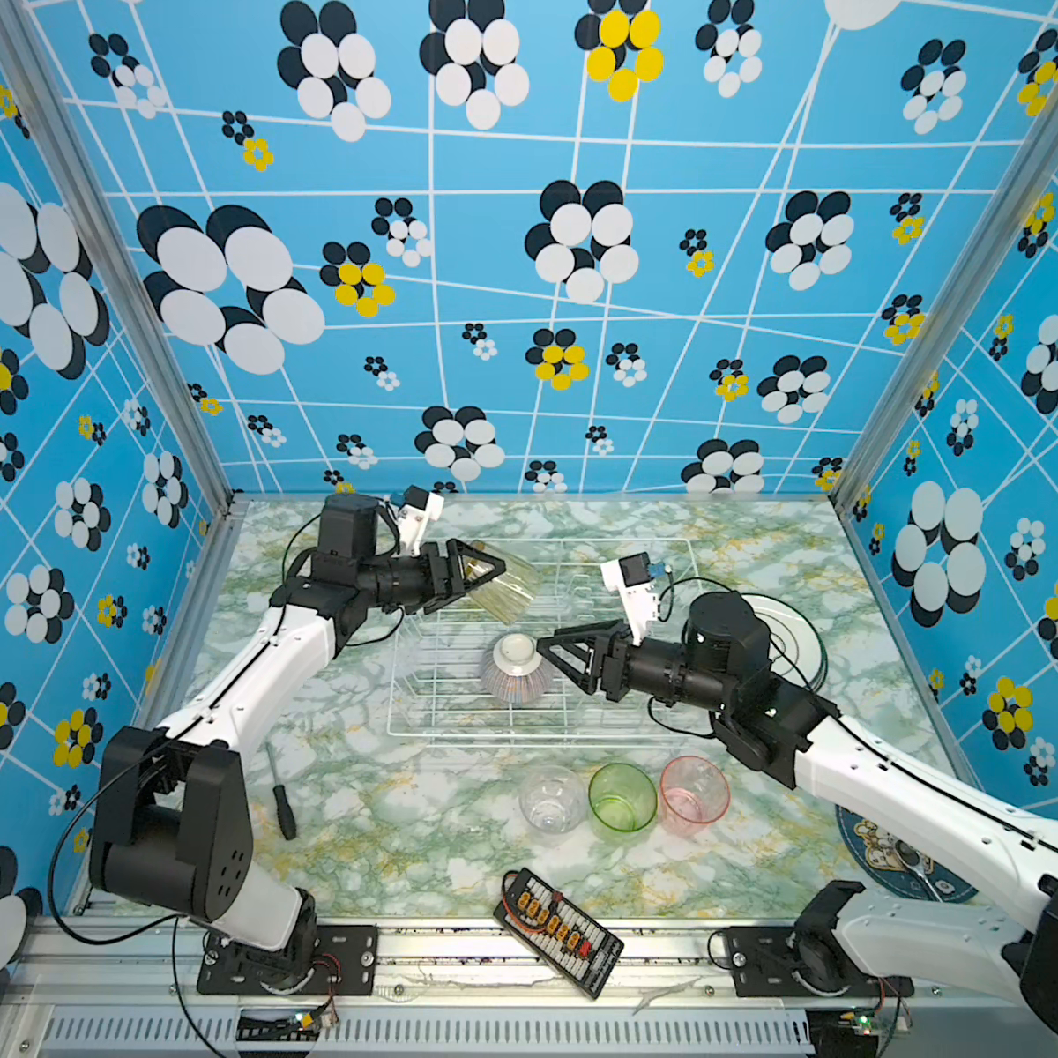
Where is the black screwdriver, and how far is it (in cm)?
(282, 807), 85.6 cm
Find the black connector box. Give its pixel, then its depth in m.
(575, 947), 0.746 m
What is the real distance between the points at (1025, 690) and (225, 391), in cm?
125.2
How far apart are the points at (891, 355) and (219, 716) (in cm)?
108.2
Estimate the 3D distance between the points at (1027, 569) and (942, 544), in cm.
16.4
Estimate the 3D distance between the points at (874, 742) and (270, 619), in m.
0.526
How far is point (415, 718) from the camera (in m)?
0.943
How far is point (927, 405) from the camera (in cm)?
102.6
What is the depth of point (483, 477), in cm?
123.7
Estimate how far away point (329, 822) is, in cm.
85.7
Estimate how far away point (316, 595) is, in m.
0.630
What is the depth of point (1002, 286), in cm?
87.8
